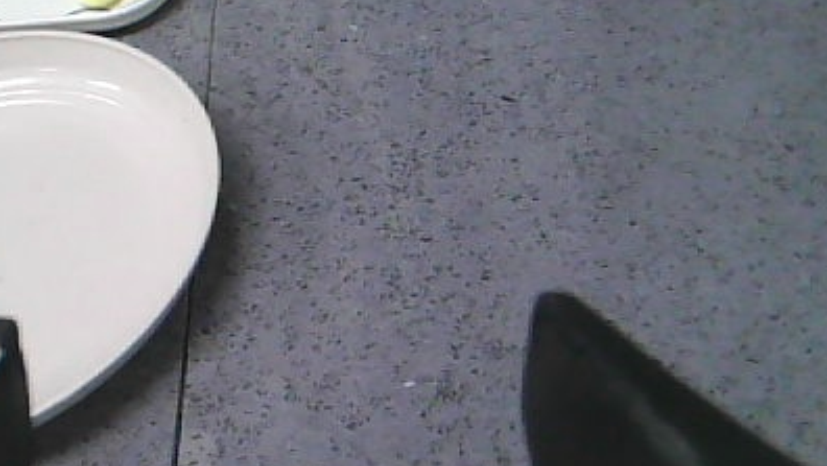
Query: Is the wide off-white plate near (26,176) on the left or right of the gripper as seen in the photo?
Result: Left
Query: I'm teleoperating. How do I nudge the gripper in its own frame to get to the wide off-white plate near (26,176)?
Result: 10.2 cm left, then 10.2 cm down, then 27.7 cm forward
